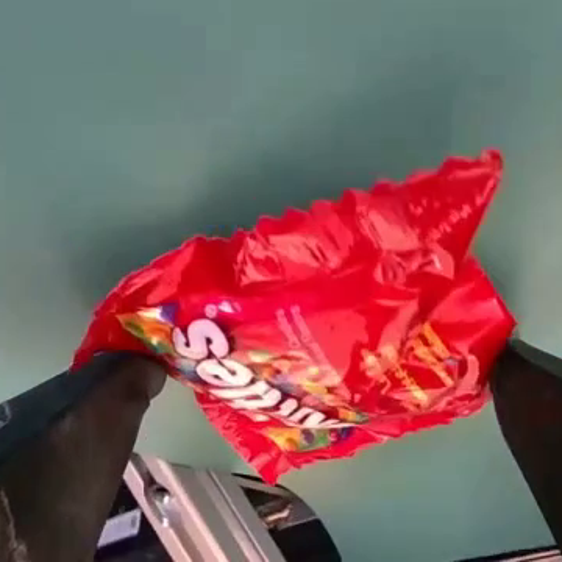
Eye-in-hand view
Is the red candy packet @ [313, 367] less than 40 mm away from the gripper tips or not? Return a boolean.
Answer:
true
